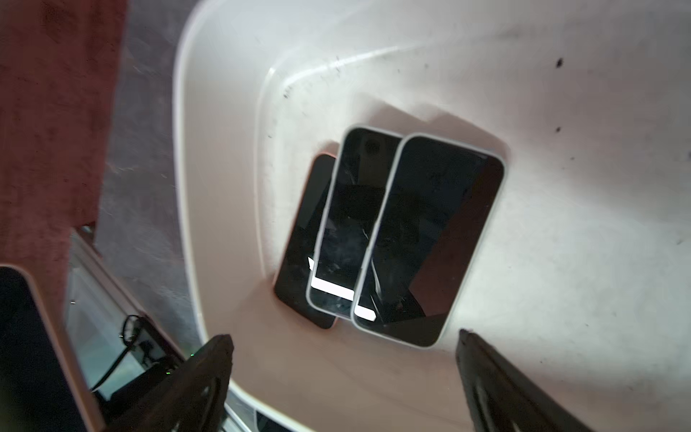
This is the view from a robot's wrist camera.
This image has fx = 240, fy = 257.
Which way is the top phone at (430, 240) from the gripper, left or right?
right
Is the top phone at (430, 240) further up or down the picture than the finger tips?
up
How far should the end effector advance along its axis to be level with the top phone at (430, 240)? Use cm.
9.5
